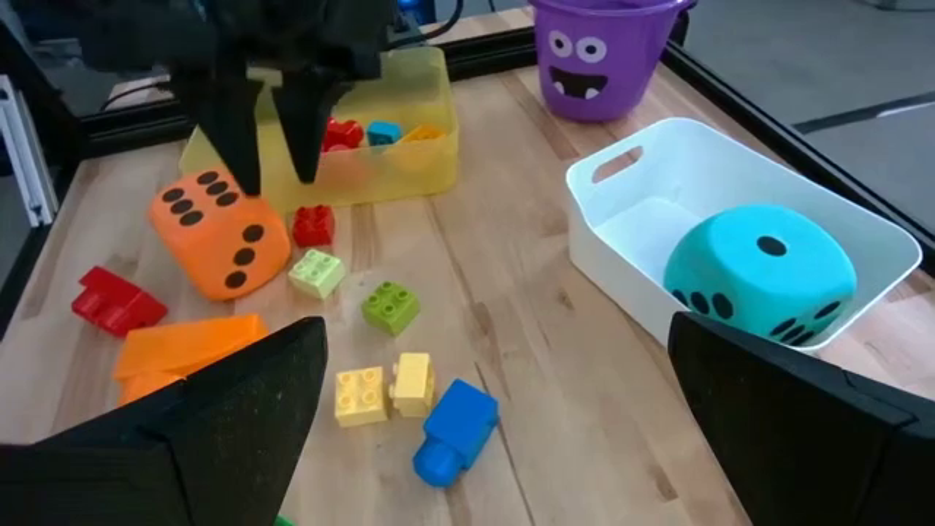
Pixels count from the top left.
When adding a border on one side to centre the teal die at (761, 272), which side is left without a border, left or right?
left
On a round trip from its current spot to the teal die at (761, 272) and back, does the gripper's outbound leg head left in the camera view?
no
If the photo were read like a map with north at the top, which of the blue block at (462, 421) or the green block at (390, 306) would be further south?
the blue block
